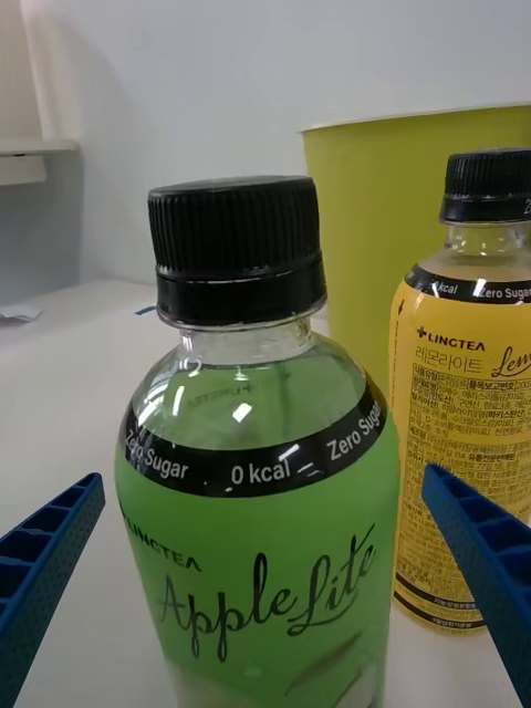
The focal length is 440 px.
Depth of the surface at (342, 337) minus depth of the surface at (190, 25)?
-15.7 centimeters
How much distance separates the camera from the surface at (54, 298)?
80.0 centimeters
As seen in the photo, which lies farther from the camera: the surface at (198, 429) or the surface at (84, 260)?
the surface at (84, 260)
